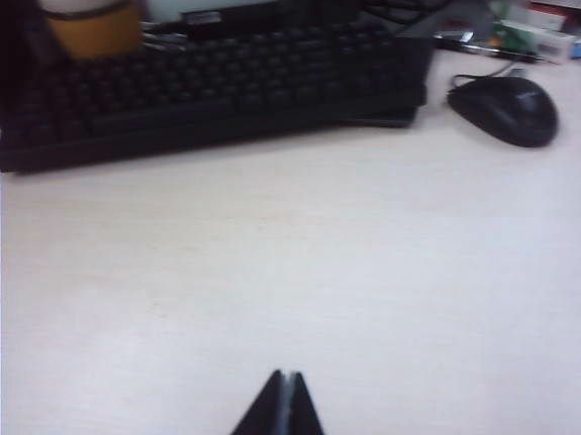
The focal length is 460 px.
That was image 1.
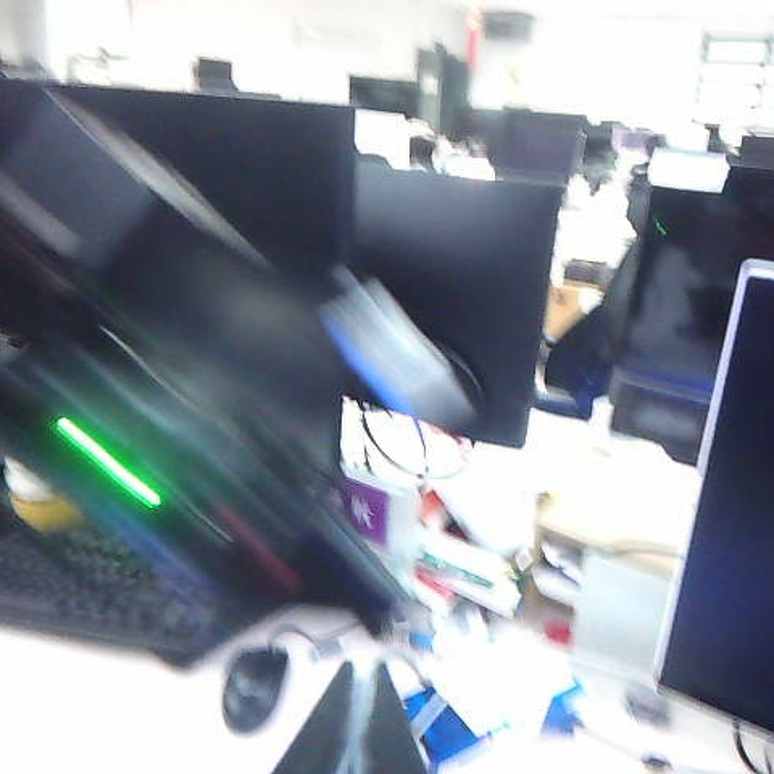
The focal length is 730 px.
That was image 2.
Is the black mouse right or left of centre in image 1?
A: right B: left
A: right
